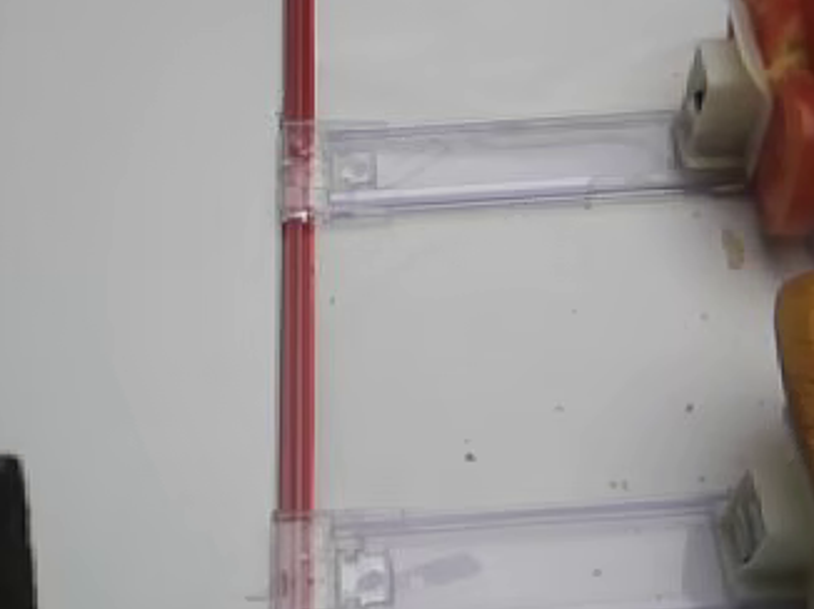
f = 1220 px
left/right shift for the red tomato slice at x=792, y=160:
right: 4 inches
TCP advance needed to reach the red tomato slice at x=792, y=160:
9 inches
